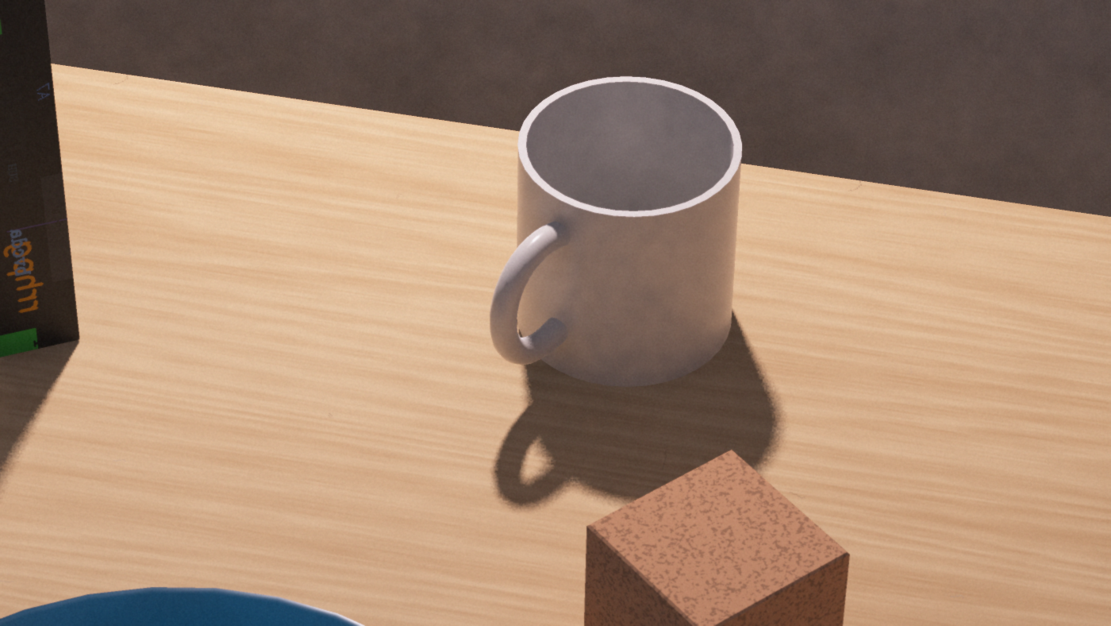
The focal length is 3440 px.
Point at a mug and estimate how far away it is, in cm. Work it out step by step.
Pixel: (621, 264)
Endpoints: (599, 384), (649, 79)
Size in pixels = sqrt((649 - 599)^2 + (384 - 79)^2) = 309 px
Physical size ≈ 11.6 cm
Distance from the camera = focal length * physical size / size in pixels = 3440 * 11.6 / 309 = 129.1 cm
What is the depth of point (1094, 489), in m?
1.25
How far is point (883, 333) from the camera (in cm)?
131.0
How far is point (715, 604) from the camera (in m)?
1.10
